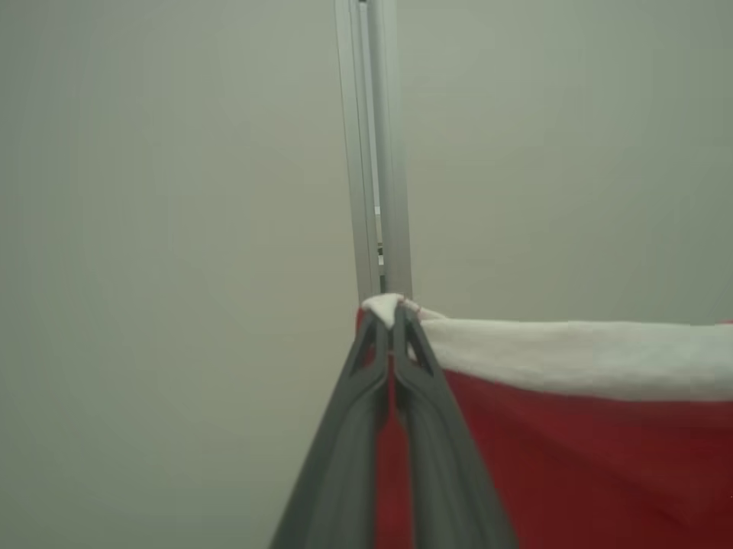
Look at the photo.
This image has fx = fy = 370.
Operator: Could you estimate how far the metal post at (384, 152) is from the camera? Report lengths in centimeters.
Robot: 46.8 centimeters
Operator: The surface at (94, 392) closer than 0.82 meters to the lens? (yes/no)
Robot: yes
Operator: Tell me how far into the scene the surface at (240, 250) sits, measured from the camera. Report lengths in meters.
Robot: 0.447 meters
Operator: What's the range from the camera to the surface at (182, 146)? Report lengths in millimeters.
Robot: 437 millimeters
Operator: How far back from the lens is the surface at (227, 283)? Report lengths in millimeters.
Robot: 447 millimeters
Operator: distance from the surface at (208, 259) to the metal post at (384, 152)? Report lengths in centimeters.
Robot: 24.5 centimeters
